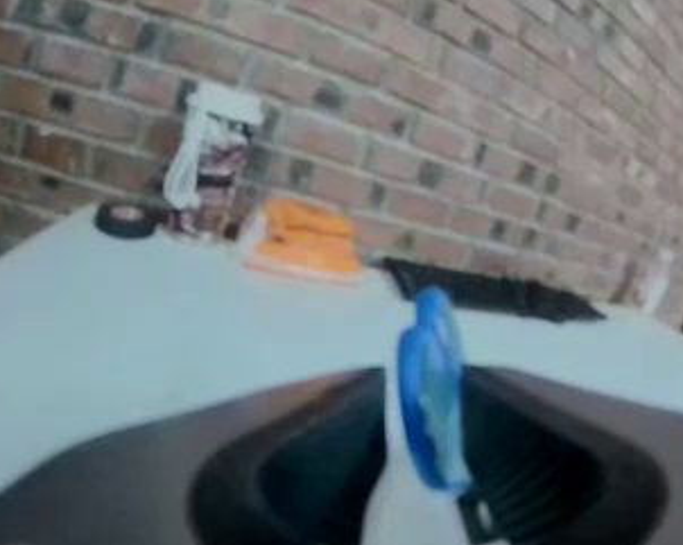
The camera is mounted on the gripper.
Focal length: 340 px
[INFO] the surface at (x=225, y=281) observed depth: 14 inches
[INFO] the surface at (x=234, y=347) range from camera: 11 inches
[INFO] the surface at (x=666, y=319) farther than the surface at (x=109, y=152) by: 19 inches
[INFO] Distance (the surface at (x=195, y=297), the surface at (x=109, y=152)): 10 inches
